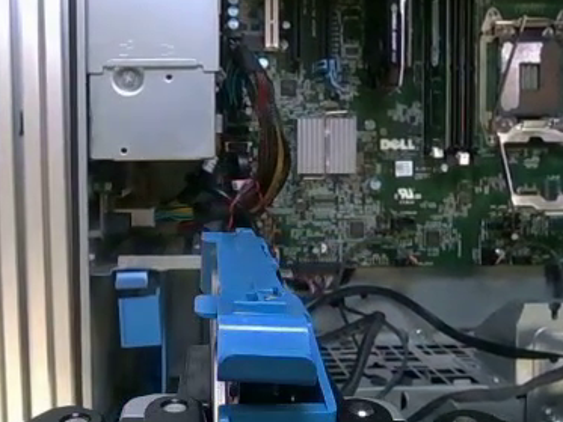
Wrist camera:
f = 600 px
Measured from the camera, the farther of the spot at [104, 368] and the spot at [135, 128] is the spot at [104, 368].
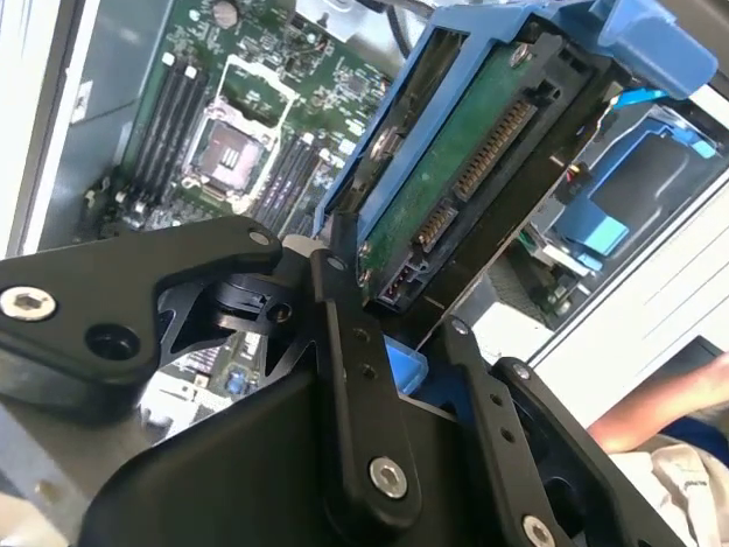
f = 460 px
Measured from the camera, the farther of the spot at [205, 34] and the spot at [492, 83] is the spot at [205, 34].
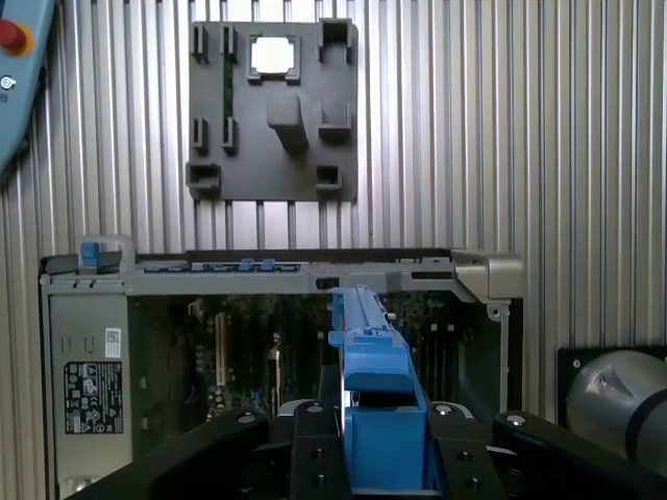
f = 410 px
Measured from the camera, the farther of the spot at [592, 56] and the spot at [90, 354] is the spot at [592, 56].
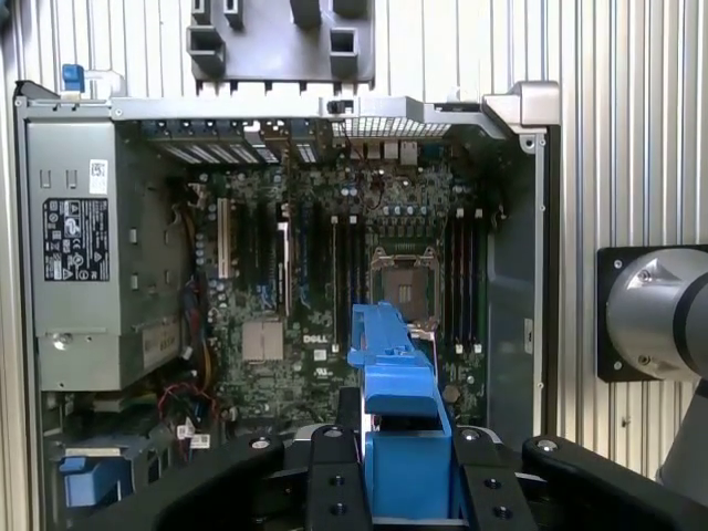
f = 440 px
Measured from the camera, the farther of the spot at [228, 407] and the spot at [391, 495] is the spot at [228, 407].
